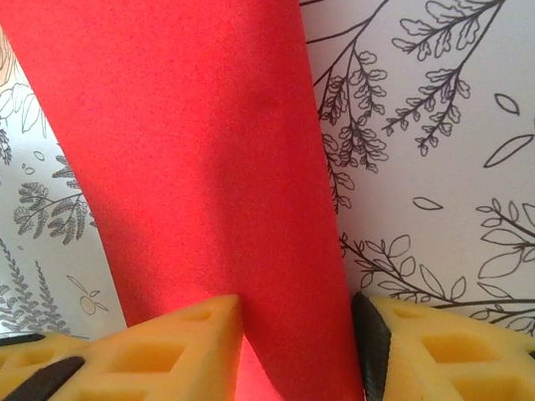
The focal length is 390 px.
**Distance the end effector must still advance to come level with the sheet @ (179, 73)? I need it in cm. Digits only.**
2.1

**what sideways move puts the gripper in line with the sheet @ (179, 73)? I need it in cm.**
2.9 to the left

